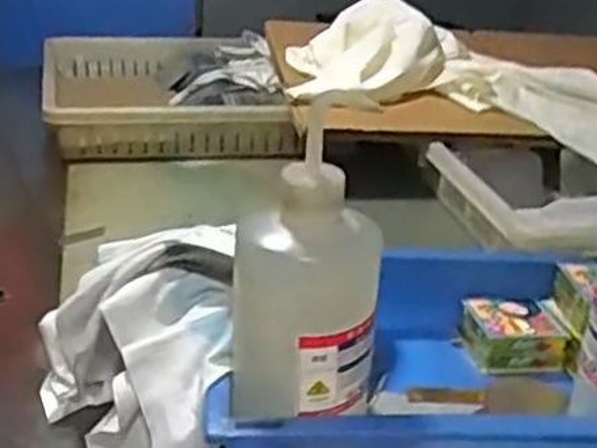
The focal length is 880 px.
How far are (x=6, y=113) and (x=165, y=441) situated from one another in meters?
1.201

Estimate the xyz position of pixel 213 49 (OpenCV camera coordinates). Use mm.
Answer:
(-132, -269, 1366)

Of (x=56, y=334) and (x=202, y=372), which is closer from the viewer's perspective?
(x=202, y=372)

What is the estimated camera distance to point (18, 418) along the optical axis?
0.549m

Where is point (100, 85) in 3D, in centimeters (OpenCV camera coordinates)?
(-30.5, -21.3, 135.8)

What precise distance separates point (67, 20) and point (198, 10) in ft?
0.779

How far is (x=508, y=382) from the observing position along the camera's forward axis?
577 millimetres

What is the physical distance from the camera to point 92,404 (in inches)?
22.31

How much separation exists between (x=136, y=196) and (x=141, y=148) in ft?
0.194

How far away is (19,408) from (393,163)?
596 mm

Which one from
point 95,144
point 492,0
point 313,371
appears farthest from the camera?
point 492,0

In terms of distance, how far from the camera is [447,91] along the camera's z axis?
3.307ft

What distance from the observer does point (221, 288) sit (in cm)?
52.0

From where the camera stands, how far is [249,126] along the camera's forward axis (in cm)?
104.7

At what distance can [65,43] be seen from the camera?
137.7cm

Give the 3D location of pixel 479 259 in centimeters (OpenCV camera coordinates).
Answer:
(12.5, 2.5, 62.1)

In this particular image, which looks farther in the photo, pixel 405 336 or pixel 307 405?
pixel 405 336

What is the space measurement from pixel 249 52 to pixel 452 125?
426 mm

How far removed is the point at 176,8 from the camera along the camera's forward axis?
1.596 meters

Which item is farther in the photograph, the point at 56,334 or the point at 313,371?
the point at 56,334

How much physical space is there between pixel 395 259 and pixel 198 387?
0.204m

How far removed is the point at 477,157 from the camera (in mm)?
986

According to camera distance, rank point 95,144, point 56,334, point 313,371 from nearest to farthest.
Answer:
point 313,371, point 56,334, point 95,144
